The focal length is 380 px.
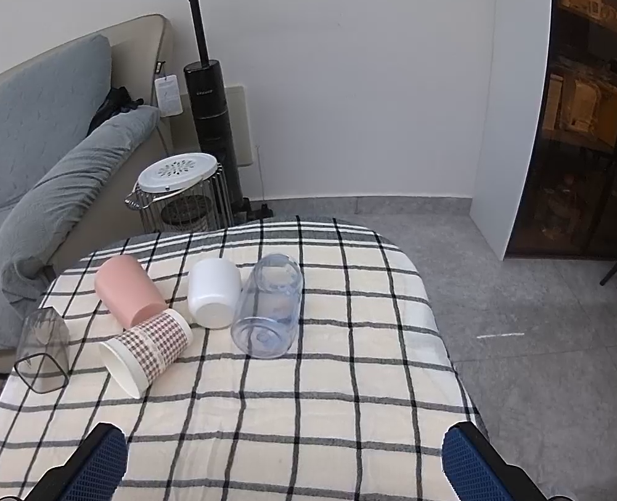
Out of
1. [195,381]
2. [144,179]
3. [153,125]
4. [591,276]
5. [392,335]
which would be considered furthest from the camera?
[591,276]

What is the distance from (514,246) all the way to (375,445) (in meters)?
1.289

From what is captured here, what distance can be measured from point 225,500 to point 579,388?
108.6cm

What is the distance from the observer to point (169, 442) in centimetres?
32.3

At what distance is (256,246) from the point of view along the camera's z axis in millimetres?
586

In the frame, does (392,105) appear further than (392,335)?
Yes

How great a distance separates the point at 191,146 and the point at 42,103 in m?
0.567

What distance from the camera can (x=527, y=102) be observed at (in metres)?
1.058

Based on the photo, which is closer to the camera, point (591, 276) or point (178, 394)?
point (178, 394)

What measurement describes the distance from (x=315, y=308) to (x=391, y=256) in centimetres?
15.4

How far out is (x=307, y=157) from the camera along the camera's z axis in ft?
4.831

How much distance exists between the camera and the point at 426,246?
4.695ft

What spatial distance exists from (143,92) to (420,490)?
126.2 cm

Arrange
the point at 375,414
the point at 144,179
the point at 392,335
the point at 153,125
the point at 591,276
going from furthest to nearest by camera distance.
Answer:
the point at 591,276
the point at 153,125
the point at 144,179
the point at 392,335
the point at 375,414

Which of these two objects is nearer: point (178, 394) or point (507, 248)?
point (178, 394)

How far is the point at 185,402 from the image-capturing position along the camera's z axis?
14.28 inches

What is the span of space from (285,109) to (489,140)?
80.4cm

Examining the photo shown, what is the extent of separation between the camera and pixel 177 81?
44.72 inches

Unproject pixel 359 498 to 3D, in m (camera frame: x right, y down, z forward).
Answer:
(0.048, 0.212, 0.274)

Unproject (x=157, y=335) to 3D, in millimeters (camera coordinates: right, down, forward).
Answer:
(-162, 88, 375)

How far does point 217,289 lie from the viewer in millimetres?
424

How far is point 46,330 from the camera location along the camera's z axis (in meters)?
0.372

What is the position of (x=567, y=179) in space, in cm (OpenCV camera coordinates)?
(101.4, -32.5, 121.6)
